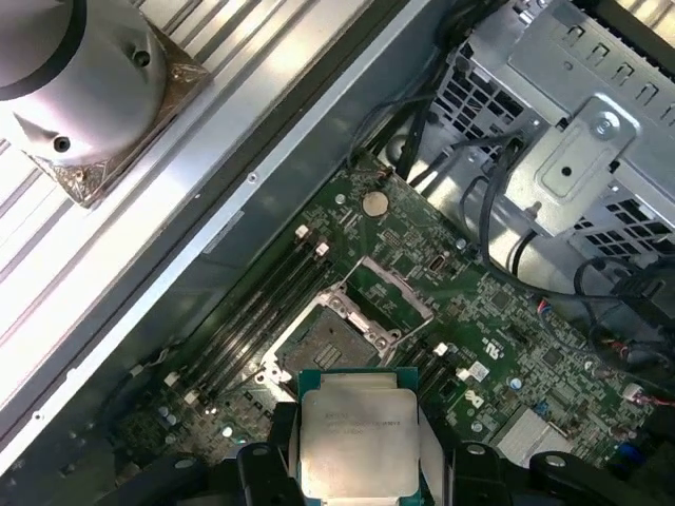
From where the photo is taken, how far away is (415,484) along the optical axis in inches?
5.85

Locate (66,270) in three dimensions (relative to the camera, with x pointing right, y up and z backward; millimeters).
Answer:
(-230, -11, -357)

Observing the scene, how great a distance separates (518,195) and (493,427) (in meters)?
0.18

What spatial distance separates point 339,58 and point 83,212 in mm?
285

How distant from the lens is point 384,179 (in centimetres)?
32.5

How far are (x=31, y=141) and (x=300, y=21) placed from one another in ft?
0.79

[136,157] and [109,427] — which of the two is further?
[136,157]

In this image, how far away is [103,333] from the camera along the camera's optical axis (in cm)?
17.9

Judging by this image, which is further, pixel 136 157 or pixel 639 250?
pixel 136 157

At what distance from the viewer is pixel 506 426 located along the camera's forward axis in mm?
313

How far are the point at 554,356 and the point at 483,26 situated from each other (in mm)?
241

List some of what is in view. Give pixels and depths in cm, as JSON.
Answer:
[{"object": "cpu cover", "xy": [393, 294], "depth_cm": 32.6}]

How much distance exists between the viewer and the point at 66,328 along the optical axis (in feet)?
1.16

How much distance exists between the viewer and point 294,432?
0.14 metres

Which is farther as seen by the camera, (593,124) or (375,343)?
(375,343)

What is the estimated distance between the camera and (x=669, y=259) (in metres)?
0.27

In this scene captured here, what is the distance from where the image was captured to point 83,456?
0.830ft

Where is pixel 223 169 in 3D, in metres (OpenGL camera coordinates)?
(-0.049, 0.039, -0.182)
